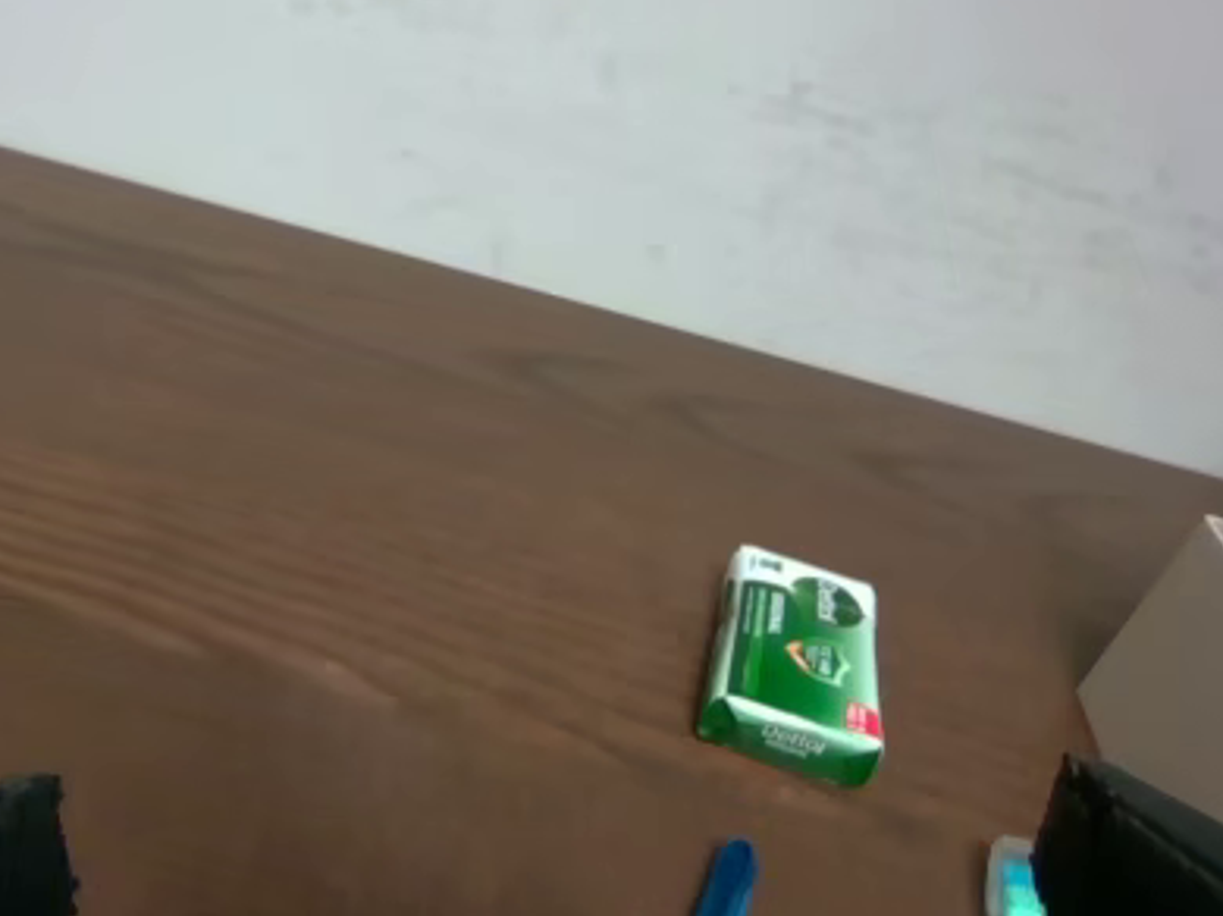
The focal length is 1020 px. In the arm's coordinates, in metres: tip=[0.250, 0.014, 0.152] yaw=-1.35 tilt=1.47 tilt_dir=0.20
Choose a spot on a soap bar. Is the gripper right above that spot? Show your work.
Soap bar: pixel (788, 697)
Where the gripper would land: below the image
Offset right in the image ≈ 0.122 m
Offset up in the image ≈ 0.178 m
Image right, in the arm's axes = (cos(yaw), sin(yaw)) = (cos(-1.35), sin(-1.35)) = (0.219, -0.976)
Image up, in the arm's axes = (-sin(yaw), cos(yaw)) = (0.976, 0.219)
Move = offset right × image right + offset up × image up = 0.122 × (0.219, -0.976) + 0.178 × (0.976, 0.219) = (0.200, -0.080) m
Goal = tip + move = (0.250, 0.014) + (0.200, -0.080) = (0.450, -0.066) m
Length of the move = √(0.200² + (-0.080)²) = 0.215 m
Lined up (within 0.02 m)? 0.215 ≥ 0.02, so no
